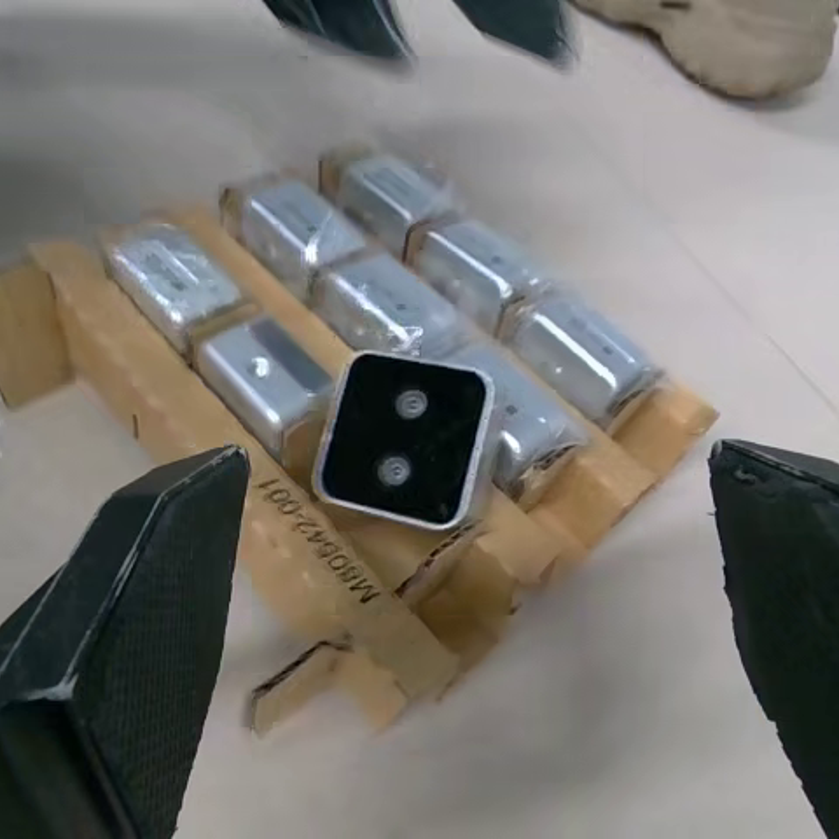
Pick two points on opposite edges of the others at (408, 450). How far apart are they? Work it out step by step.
Actual span: about 4.2 cm
Edges: (391, 520), (431, 360)
Apparent span = sqrt((431 - 391)^2 + (520 - 360)^2) = 165 px
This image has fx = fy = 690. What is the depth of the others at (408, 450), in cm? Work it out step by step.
Depth = focal length * actual span / apparent span = 690 * 4.2 / 165 = 17.6 cm
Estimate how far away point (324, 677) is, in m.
0.18
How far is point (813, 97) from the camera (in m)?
0.48
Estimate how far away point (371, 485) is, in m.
0.17
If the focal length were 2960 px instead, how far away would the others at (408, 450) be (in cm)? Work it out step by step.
Depth = focal length * actual span / apparent span = 2960 * 4.2 / 165 = 75.3 cm
